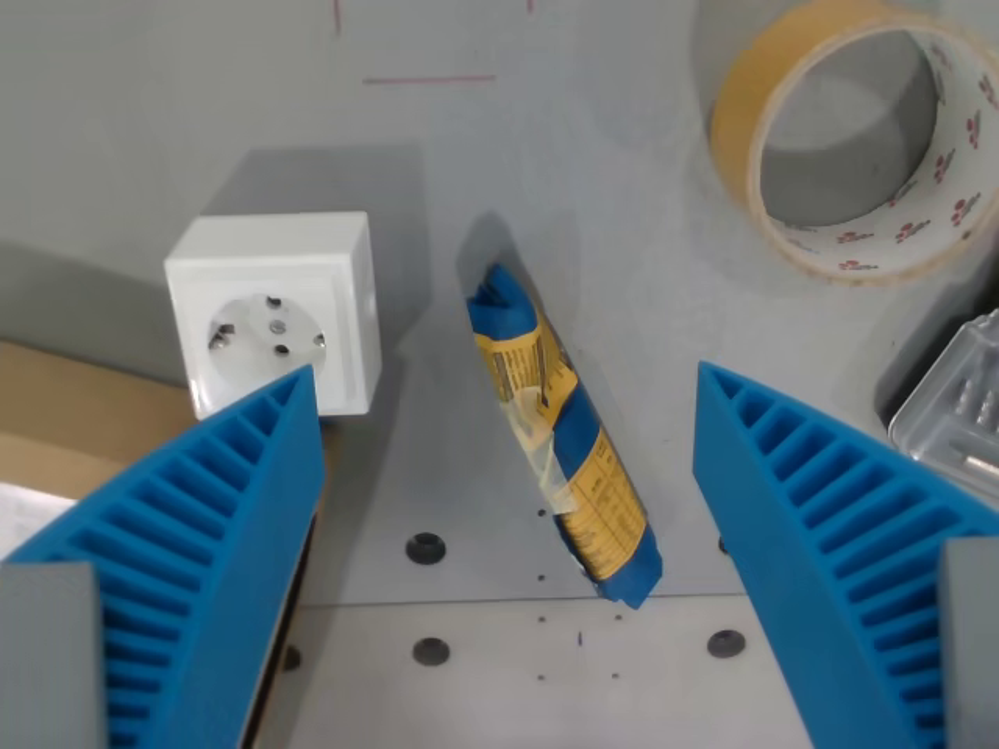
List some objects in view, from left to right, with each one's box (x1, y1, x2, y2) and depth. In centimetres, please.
1. cardboard box: [0, 342, 197, 499]; 33.4 cm
2. white power socket: [165, 212, 381, 418]; 32.8 cm
3. blue yellow wrapped package: [467, 265, 662, 609]; 37.4 cm
4. tan tape roll: [710, 0, 999, 284]; 32.0 cm
5. clear plastic container: [890, 311, 999, 509]; 37.3 cm

